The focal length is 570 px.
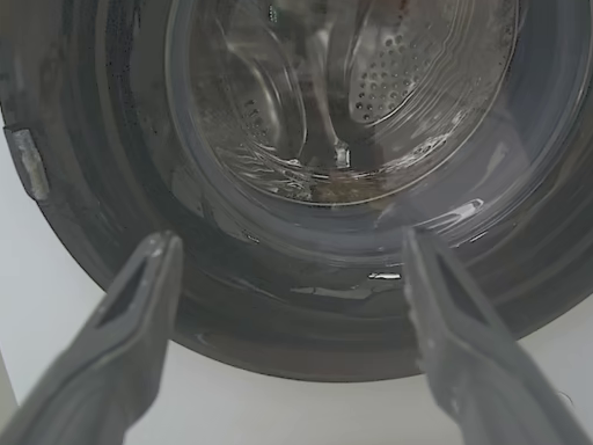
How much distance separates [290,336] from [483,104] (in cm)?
25.2

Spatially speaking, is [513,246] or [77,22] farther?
[513,246]

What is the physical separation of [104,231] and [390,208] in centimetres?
24.3

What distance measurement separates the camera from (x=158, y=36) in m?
0.370

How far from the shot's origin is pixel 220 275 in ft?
1.486

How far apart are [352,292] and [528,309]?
147mm

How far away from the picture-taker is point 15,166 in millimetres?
359

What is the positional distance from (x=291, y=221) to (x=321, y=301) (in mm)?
73

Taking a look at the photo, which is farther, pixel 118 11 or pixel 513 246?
pixel 513 246

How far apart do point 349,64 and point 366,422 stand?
13.96 inches

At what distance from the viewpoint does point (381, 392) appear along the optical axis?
0.559 meters

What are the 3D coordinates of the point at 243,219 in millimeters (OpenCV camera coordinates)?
(-42, -3, 467)

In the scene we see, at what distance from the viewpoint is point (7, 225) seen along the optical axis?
0.412 meters

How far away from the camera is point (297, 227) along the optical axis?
492 millimetres

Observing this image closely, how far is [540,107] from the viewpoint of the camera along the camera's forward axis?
0.448m

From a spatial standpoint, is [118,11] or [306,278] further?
[306,278]

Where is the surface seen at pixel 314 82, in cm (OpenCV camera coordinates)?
(1.5, -11.3, 45.6)

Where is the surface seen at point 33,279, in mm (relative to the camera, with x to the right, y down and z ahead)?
(-199, 43, 436)

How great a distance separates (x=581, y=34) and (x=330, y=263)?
261 millimetres

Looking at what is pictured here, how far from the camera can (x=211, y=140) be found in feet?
1.445

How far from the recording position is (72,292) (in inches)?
17.60
